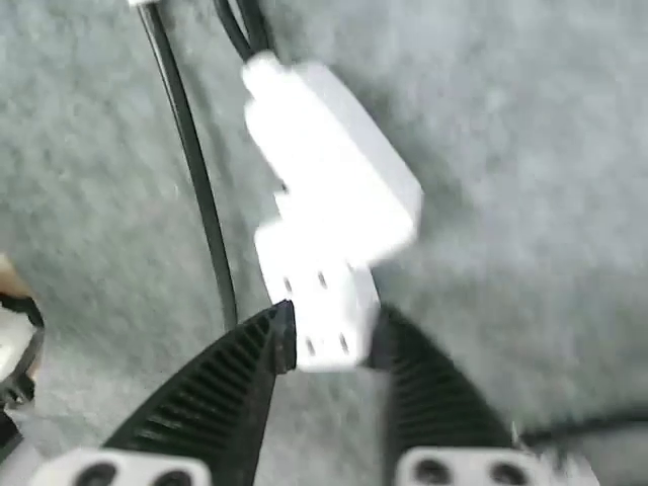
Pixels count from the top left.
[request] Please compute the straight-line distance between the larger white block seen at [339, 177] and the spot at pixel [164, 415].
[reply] Straight line: 2.6in.
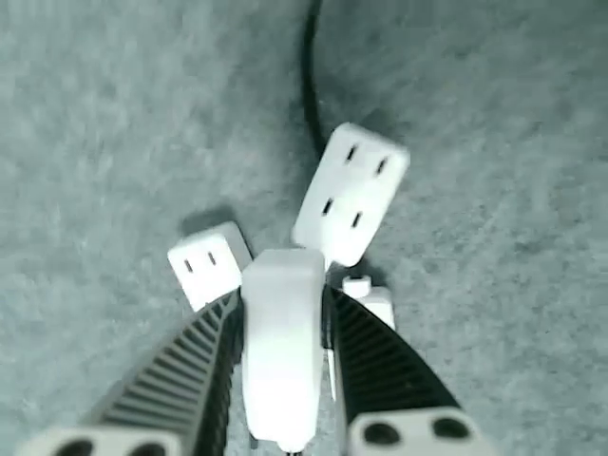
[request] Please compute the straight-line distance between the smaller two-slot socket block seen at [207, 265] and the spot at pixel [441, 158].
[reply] Straight line: 4.2in.
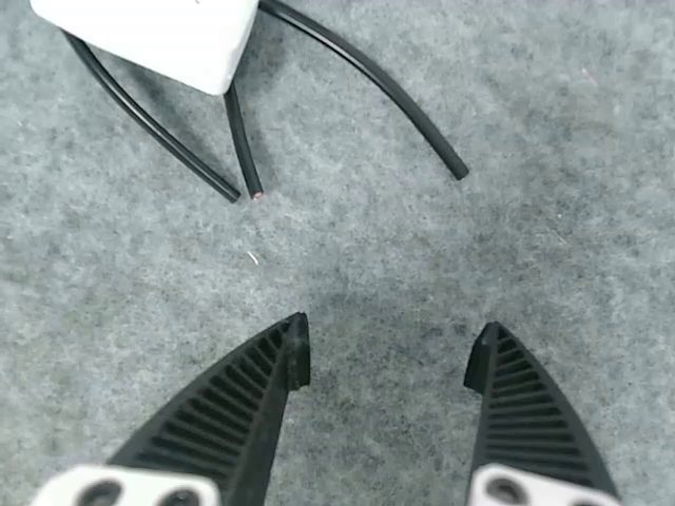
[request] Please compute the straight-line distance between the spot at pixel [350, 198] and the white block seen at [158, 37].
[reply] Straight line: 2.5in.
